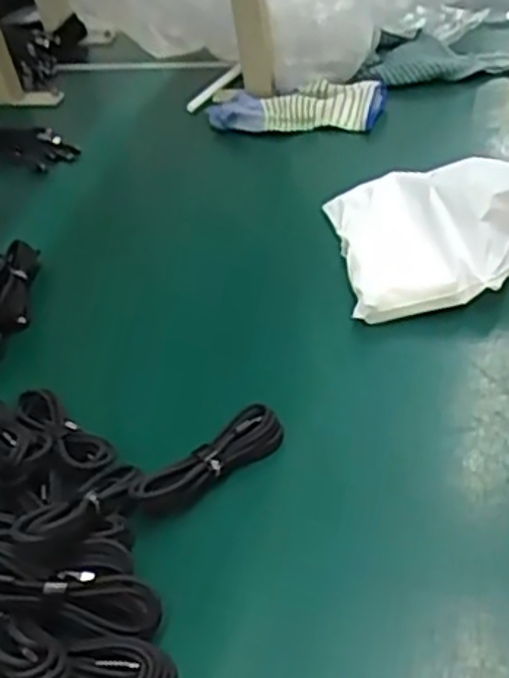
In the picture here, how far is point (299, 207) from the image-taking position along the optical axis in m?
0.795

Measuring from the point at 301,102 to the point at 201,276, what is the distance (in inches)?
11.40

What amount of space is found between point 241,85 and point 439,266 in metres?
0.445

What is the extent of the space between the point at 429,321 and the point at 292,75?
416 millimetres

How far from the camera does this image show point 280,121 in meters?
0.906

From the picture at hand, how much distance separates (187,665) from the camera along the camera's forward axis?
0.450 m

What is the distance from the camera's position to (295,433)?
585mm

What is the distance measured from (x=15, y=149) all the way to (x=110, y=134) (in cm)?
11.2

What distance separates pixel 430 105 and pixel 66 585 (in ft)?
2.253

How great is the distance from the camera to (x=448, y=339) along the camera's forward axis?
0.633 meters

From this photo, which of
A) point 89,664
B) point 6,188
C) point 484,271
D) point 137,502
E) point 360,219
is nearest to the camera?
point 89,664

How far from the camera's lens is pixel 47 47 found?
1.113 m

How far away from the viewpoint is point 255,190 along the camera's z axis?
835mm

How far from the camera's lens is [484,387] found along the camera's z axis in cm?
57.3

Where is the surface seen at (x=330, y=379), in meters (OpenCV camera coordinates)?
(0.057, 0.031, 0.611)

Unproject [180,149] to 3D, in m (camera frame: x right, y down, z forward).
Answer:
(-0.077, -0.199, 0.904)

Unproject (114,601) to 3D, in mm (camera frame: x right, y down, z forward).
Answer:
(-79, 149, 457)

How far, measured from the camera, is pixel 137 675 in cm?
42.6

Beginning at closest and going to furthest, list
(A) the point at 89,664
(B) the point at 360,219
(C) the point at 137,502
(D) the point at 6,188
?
(A) the point at 89,664 → (C) the point at 137,502 → (B) the point at 360,219 → (D) the point at 6,188

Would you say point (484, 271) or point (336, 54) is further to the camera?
point (336, 54)

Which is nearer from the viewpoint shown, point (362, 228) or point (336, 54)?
point (362, 228)

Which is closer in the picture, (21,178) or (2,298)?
(2,298)

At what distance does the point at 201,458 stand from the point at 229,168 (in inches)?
16.59
